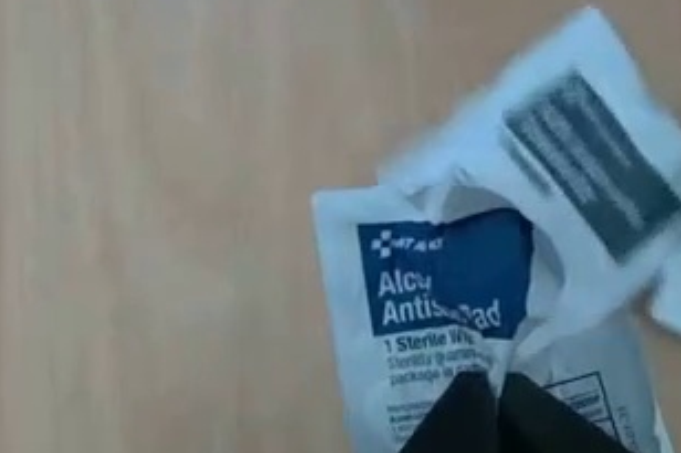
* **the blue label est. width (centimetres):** 2
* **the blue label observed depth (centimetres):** 14
